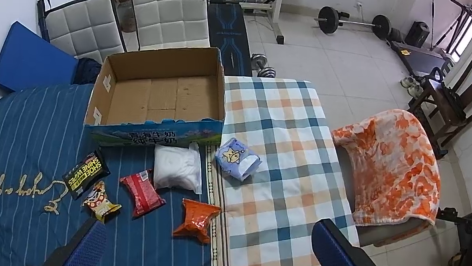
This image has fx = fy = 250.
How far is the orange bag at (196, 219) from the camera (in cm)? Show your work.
Actual size ≈ 7.6 cm
Edges: (192, 236), (201, 202)
Size in pixels = √((201 - 192)² + (236 - 202)²) = 35 px
Depth = focal length × actual size / size in pixels = 250 × 7.6 / 35 = 54.3 cm
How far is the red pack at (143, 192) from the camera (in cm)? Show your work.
Actual size ≈ 9.4 cm
Edges: (136, 173), (150, 211)
Size in pixels = √((150 - 136)² + (211 - 173)²) = 40 px
Depth = focal length × actual size / size in pixels = 250 × 9.4 / 40 = 58.8 cm
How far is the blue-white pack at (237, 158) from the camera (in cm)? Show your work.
Actual size ≈ 8.0 cm
Edges: (225, 173), (247, 147)
Size in pixels = √((247 - 225)² + (173 - 147)²) = 34 px
Depth = focal length × actual size / size in pixels = 250 × 8.0 / 34 = 58.8 cm
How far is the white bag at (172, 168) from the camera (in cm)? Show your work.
Actual size ≈ 10.7 cm
Edges: (154, 169), (201, 168)
Size in pixels = √((201 - 154)² + (169 - 168)²) = 47 px
Depth = focal length × actual size / size in pixels = 250 × 10.7 / 47 = 56.9 cm
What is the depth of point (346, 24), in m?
2.227
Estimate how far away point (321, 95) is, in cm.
166.8
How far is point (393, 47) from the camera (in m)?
2.051
